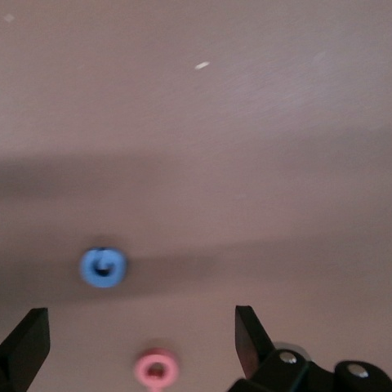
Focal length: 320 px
gripper-frame vertical shift to the red letter located at [156, 370]: 97 millimetres down
the blue letter located at [102, 267] horizontal side vs hand: left
the blue letter located at [102, 267] distance to camera: 238 millimetres
the red letter located at [156, 370] camera distance: 264 millimetres
